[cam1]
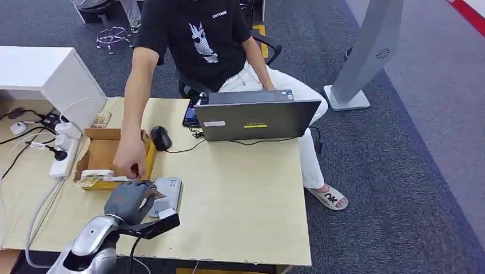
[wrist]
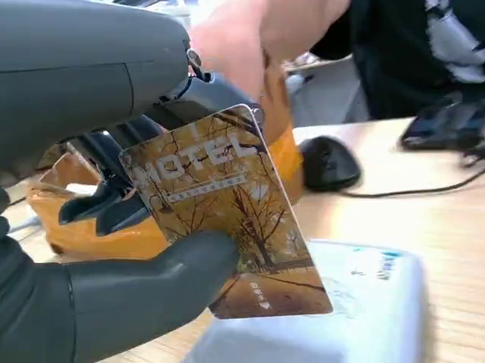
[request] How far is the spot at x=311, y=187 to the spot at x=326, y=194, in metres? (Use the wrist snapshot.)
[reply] 0.018 metres
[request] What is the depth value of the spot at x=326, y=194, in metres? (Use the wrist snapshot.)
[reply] 0.325 metres
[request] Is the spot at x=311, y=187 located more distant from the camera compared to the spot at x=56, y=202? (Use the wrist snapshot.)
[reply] Yes
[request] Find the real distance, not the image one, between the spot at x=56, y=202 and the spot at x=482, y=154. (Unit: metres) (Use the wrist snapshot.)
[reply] 0.387 metres
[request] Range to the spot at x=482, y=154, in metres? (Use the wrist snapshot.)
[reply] 0.298 metres
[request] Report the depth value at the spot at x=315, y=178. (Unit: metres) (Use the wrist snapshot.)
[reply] 0.335 metres
